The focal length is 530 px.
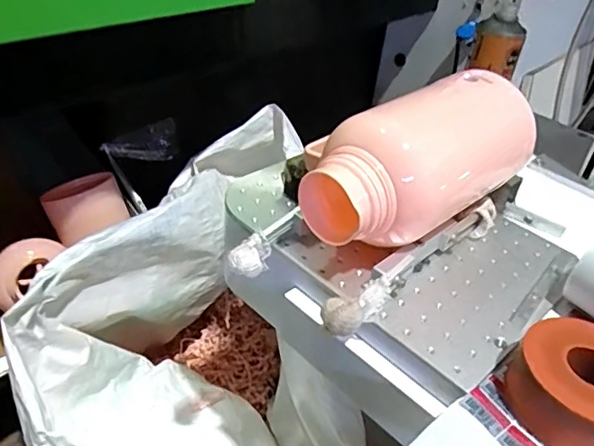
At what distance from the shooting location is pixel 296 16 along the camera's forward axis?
105.5 cm

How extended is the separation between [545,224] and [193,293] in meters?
0.628

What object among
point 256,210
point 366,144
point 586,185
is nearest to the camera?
point 366,144

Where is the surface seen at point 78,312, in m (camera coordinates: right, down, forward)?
(-0.318, 0.130, 0.772)

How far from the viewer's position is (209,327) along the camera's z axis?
46.43 inches

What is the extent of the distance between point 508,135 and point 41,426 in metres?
0.613

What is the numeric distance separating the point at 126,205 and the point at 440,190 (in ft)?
2.157

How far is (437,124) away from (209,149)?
0.621m

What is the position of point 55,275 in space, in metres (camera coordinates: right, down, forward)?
(-0.322, 0.070, 0.709)

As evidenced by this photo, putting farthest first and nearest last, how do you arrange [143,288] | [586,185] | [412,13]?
[412,13]
[143,288]
[586,185]

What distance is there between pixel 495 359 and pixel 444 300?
72mm

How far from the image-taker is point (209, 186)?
3.079 feet

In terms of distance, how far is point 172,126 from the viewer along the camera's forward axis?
3.375 feet

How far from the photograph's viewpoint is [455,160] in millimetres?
511

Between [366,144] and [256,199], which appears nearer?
[366,144]

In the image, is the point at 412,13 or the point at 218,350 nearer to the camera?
the point at 218,350

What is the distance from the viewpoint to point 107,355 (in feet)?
2.748

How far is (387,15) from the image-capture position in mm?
1352

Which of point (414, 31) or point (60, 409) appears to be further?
point (414, 31)

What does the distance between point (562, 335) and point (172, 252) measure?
622 mm

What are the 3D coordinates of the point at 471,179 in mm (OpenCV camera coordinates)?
(173, -43, 526)

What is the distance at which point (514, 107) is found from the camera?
547 mm

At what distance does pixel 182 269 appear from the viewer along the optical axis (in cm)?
94.3
